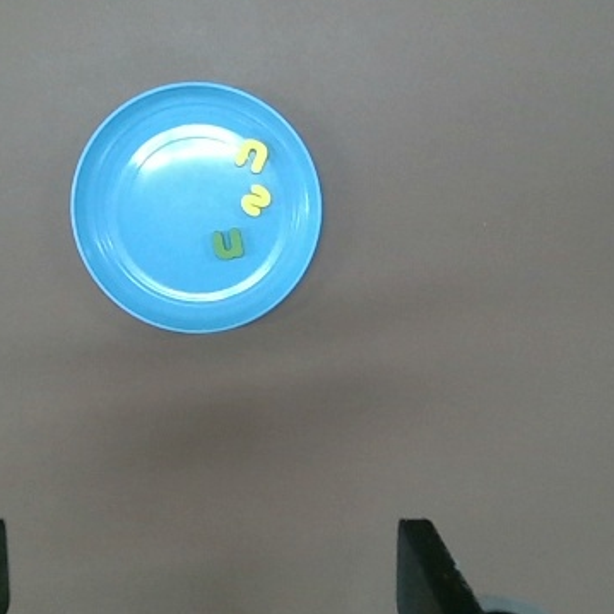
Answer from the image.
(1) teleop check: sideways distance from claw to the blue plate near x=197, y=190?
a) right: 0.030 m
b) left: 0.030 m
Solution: b
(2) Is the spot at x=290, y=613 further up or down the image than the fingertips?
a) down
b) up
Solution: a
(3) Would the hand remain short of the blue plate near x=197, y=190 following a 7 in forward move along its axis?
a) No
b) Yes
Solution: b
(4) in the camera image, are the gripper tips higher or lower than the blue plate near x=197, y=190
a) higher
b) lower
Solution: b
